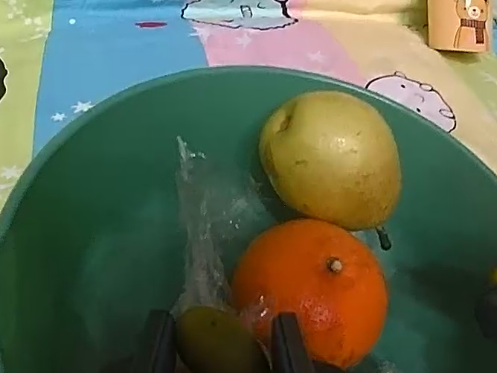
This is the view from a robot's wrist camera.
Suppose you set the small olive-green fruit at (224, 358) and the yellow pear at (332, 161) one over the other. Which one could fully conceal the other beneath it, the small olive-green fruit at (224, 358) or the yellow pear at (332, 161)?
Answer: the yellow pear
Which one would leave more free room on a small plate if set down on it, the yellow pear at (332, 161) or the small olive-green fruit at (224, 358)?
Answer: the small olive-green fruit
With focus locked on the yellow pear at (332, 161), does the small olive-green fruit at (224, 358) sit in front of the focus or behind the focus?
Answer: in front of the focus
Answer true or false: the yellow pear at (332, 161) is to the left of the small olive-green fruit at (224, 358).
Answer: false
For the small olive-green fruit at (224, 358) and the yellow pear at (332, 161) to be equally far from the camera by moving only the yellow pear at (332, 161), should the yellow pear at (332, 161) go toward the camera or away from the camera?
Answer: toward the camera
If I put my fingers on the left side of the yellow pear at (332, 161), from the camera's view, are they between the yellow pear at (332, 161) and the small olive-green fruit at (224, 358)?
Answer: yes
